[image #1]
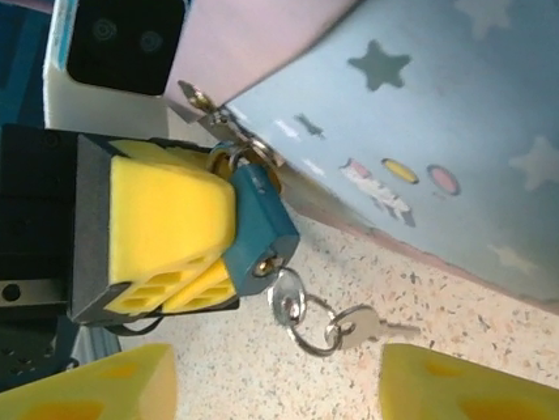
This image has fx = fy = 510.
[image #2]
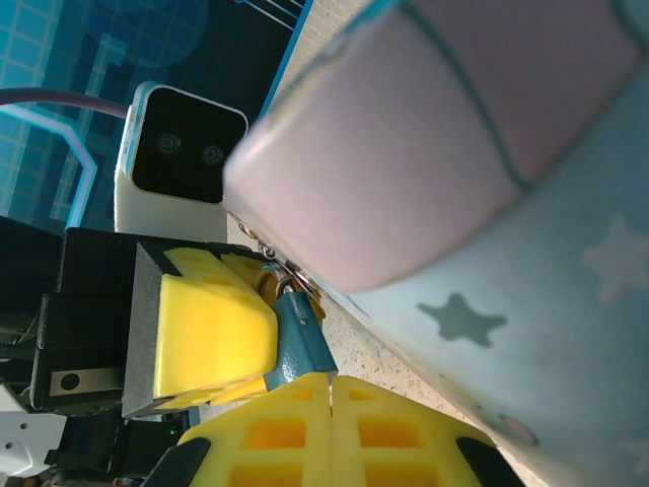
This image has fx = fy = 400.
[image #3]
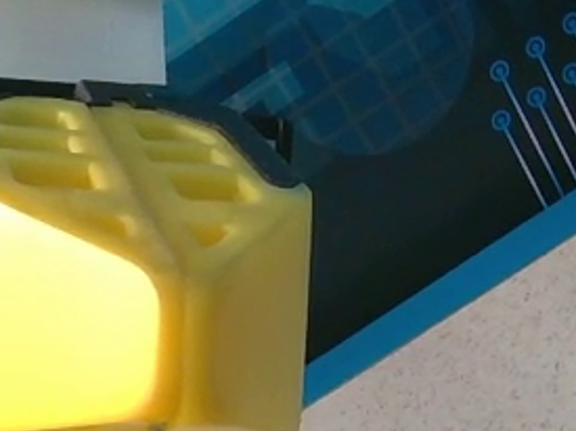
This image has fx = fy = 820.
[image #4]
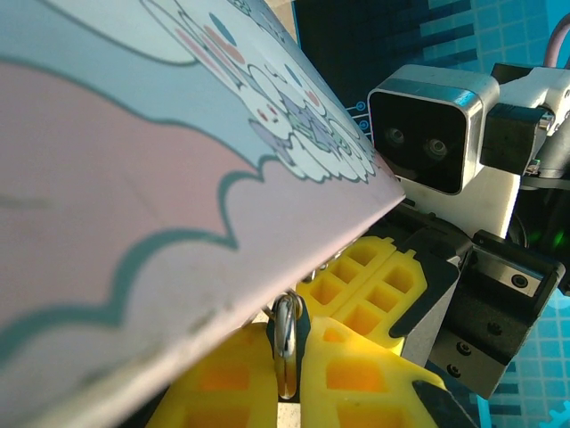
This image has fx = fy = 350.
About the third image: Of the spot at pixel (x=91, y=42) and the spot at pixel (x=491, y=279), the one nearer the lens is the spot at pixel (x=91, y=42).
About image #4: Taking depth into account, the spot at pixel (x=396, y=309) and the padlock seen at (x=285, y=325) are 6.3 cm apart.
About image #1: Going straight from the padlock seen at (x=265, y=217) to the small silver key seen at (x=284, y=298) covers 2.0 cm.
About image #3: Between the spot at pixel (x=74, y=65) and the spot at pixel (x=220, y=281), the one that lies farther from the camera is the spot at pixel (x=74, y=65).
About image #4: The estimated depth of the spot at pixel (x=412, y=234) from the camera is 15.5 cm.
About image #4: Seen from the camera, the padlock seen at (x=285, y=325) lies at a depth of 7.8 cm.
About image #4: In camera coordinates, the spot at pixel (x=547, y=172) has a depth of 18.0 cm.
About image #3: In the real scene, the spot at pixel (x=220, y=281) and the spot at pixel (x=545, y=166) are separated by 75.2 cm, point to point.
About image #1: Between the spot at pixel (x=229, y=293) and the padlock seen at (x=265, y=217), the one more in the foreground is the padlock seen at (x=265, y=217).
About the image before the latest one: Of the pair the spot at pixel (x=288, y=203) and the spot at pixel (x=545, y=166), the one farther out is the spot at pixel (x=545, y=166).
